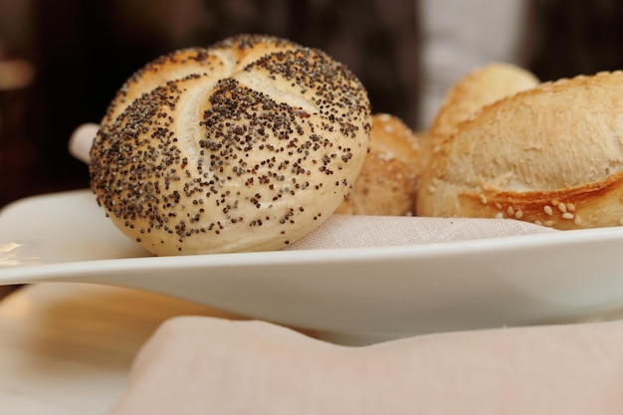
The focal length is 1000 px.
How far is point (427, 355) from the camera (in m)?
0.264
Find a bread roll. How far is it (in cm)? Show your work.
Position in the image: (231, 146)
Edges: (92, 186), (368, 106)
Size in the image = √((368 − 92)² + (186 − 106)²) = 287 px
Physical size ≈ 9.3 cm
Distance from the camera = focal length × physical size / size in the image = 1000 × 9.3 / 287 = 32.4 cm
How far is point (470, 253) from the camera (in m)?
0.281
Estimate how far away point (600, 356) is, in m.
0.265
